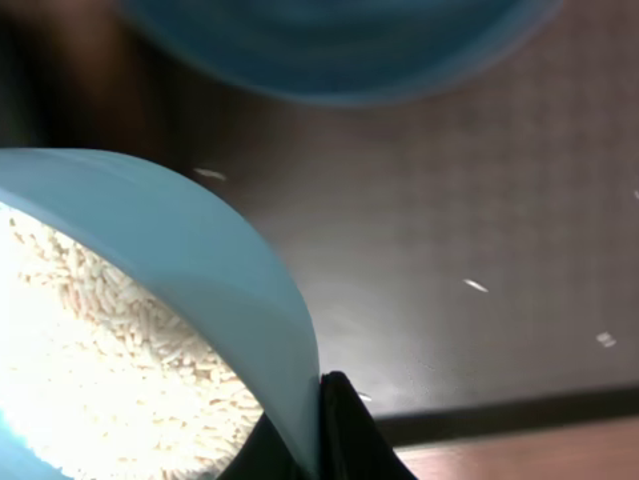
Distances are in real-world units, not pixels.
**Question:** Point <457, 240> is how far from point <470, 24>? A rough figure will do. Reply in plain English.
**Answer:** Point <470, 24> and point <457, 240> sit about 10 centimeters from each other.

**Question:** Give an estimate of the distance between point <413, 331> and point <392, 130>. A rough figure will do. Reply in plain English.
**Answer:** The 3D distance between point <413, 331> and point <392, 130> comes to 11 centimeters.

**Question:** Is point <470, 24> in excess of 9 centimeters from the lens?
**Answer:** Yes.

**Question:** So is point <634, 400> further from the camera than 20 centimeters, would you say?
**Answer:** Yes.

